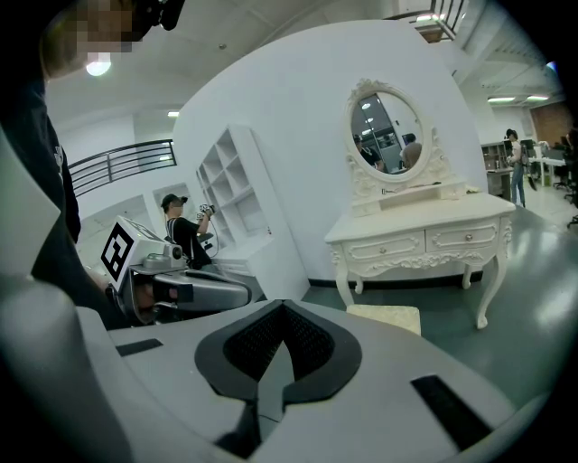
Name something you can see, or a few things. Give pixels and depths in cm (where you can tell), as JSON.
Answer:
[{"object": "person", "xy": [183, 230]}, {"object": "oval mirror", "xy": [387, 132]}, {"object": "stool", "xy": [386, 316], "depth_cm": 45.4}]

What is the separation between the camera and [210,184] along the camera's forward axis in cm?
137.4

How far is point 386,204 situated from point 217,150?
1.50 meters

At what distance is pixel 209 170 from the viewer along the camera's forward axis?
137.5 centimetres

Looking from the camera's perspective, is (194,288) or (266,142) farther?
(266,142)

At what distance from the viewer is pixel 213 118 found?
1306 mm

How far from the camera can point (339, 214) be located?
3.329 feet

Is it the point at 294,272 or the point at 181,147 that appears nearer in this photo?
the point at 294,272

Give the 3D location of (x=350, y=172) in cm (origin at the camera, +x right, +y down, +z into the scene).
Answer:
(42.7, -40.2, 84.1)

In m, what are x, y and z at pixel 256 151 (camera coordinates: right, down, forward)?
(-0.296, -0.738, 1.141)

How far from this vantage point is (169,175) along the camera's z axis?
7.224 ft

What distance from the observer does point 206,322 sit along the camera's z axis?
0.201 ft

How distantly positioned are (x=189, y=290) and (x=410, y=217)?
77.8cm

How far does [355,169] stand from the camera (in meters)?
0.81

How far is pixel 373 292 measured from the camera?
1.04 metres

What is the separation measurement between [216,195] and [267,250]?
2.962ft

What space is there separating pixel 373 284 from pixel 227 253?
1393mm

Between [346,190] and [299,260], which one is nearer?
[346,190]
